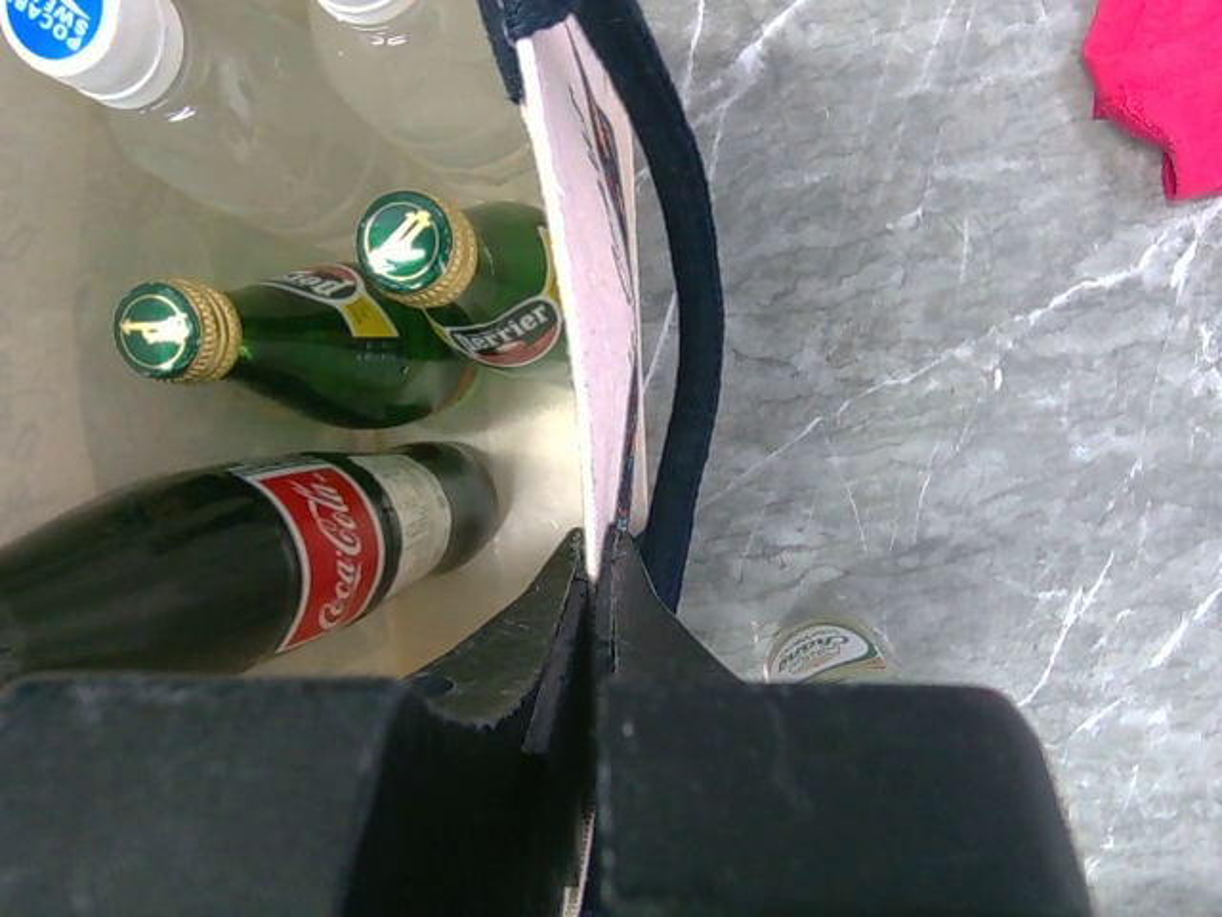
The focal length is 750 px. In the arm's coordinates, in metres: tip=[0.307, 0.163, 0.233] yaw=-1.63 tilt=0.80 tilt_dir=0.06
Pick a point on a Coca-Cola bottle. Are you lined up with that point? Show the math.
Coca-Cola bottle: pixel (214, 568)
Spot straight below the gripper: (678, 453)
Offset right in the picture ≈ -0.105 m
Offset up in the picture ≈ -0.014 m
Picture right, in the arm's axes = (cos(yaw), sin(yaw)) = (cos(-1.63), sin(-1.63)) = (-0.059, -0.998)
Picture up, in the arm's axes = (-sin(yaw), cos(yaw)) = (0.998, -0.059)
Move = offset right × picture right + offset up × picture up = -0.105 × (-0.059, -0.998) + (-0.014) × (0.998, -0.059) = (-0.008, 0.106) m
Goal = tip + move = (0.307, 0.163) + (-0.008, 0.106) = (0.299, 0.269) m
Distance to move = √((-0.008)² + 0.106²) = 0.106 m
Lined up (within 0.02 m)? 0.106 ≥ 0.02, so no
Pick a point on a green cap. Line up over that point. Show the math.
Green cap: pixel (417, 249)
Spot straight below the gripper: (678, 453)
Offset right in the picture ≈ -0.050 m
Offset up in the picture ≈ 0.065 m
Picture right, in the arm's axes = (cos(yaw), sin(yaw)) = (cos(-1.63), sin(-1.63)) = (-0.059, -0.998)
Picture up, in the arm's axes = (-sin(yaw), cos(yaw)) = (0.998, -0.059)
Move = offset right × picture right + offset up × picture up = -0.050 × (-0.059, -0.998) + 0.065 × (0.998, -0.059) = (0.068, 0.046) m
Goal = tip + move = (0.307, 0.163) + (0.068, 0.046) = (0.375, 0.209) m
Distance to move = √(0.068² + 0.046²) = 0.082 m
Lined up already (within 0.02 m)? 0.082 ≥ 0.02, so no
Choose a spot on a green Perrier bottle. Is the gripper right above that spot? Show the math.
Green Perrier bottle: pixel (308, 339)
Spot straight below the gripper: (678, 453)
Offset right in the picture ≈ -0.108 m
Offset up in the picture ≈ 0.048 m
Picture right, in the arm's axes = (cos(yaw), sin(yaw)) = (cos(-1.63), sin(-1.63)) = (-0.059, -0.998)
Picture up, in the arm's axes = (-sin(yaw), cos(yaw)) = (0.998, -0.059)
Move = offset right × picture right + offset up × picture up = -0.108 × (-0.059, -0.998) + 0.048 × (0.998, -0.059) = (0.054, 0.105) m
Goal = tip + move = (0.307, 0.163) + (0.054, 0.105) = (0.361, 0.268) m
Distance to move = √(0.054² + 0.105²) = 0.118 m
Lined up (within 0.02 m)? 0.118 ≥ 0.02, so no
